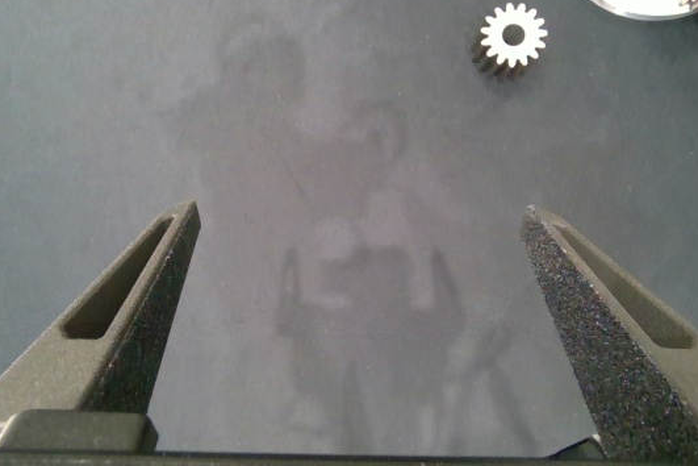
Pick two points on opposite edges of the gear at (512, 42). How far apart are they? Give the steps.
Physical size: about 4.0 cm
Edges: (483, 27), (538, 55)
Apparent size = sqrt((538 - 483)^2 + (55 - 27)^2) = 62 px
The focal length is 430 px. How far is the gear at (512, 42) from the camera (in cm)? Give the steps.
Distance from the camera = focal length * physical size / apparent size = 430 * 4.0 / 62 = 27.7 cm
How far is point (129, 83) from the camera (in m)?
0.324
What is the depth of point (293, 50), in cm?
31.5
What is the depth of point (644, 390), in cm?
7.5
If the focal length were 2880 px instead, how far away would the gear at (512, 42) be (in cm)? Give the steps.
Distance from the camera = focal length * physical size / apparent size = 2880 * 4.0 / 62 = 185.8 cm
